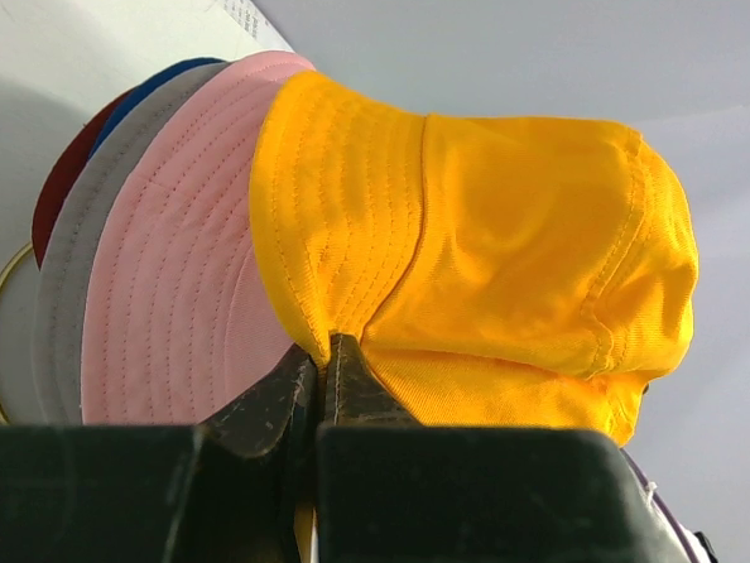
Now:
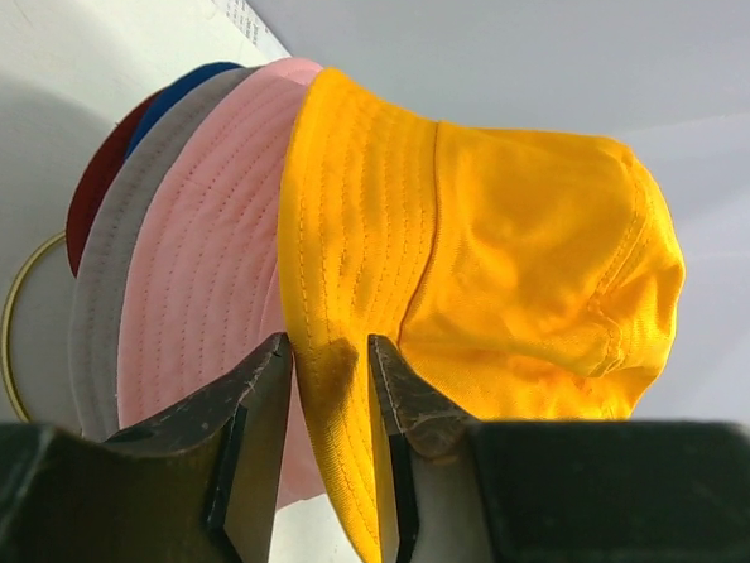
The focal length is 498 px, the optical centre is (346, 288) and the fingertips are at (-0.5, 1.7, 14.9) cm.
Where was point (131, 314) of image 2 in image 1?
[94, 322]
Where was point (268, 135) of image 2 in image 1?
[239, 133]
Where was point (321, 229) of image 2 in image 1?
[299, 227]
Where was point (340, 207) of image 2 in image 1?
[318, 206]
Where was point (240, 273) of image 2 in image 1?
[205, 278]
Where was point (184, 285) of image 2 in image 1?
[148, 292]
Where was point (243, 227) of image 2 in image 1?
[208, 230]
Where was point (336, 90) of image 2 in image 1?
[310, 92]
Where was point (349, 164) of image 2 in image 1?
[326, 165]
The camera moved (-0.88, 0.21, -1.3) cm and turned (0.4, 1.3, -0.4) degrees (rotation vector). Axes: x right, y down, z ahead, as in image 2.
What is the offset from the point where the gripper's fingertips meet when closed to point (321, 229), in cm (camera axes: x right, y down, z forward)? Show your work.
In image 1: (299, 227)
Lens distortion: small
With the camera's turn undone = (299, 227) rotated by (-0.4, -1.3, 0.4) degrees = (288, 230)
Shift in x = 288 - 321 = -33 px
Pixels from centre = 288 - 346 = -58 px
Depth = (focal length * move right - pixels from centre * move ahead) / shift = (498 * (-0.88) - (-58) * (-1.3)) / (-33) = (-438.24 - 75.4) / (-33) = -513.64 / (-33) = 15.6 cm
Right of the camera = (x - centre x) * depth / focal length = (321 - 346) * 15.6 / 498 = -0.8 cm
Down from the camera = (y - centre y) * depth / focal length = (229 - 288) * 15.6 / 498 = -1.8 cm
From the fingertips = (right, down, depth) - fingertips = (-0.8, -1.8, 15.6) - (-0.5, 1.7, 14.9) = (-0.3, -3.5, 0.7) cm
Between the fingers? no
